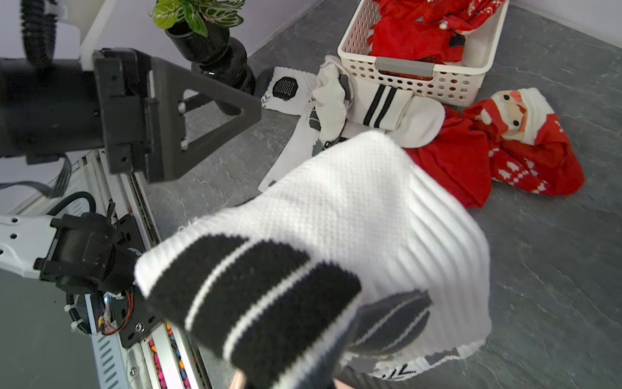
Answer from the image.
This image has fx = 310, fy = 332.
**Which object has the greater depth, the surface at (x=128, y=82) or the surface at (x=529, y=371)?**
the surface at (x=529, y=371)

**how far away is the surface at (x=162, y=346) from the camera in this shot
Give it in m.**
0.435m

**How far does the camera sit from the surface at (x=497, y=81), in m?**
0.482m

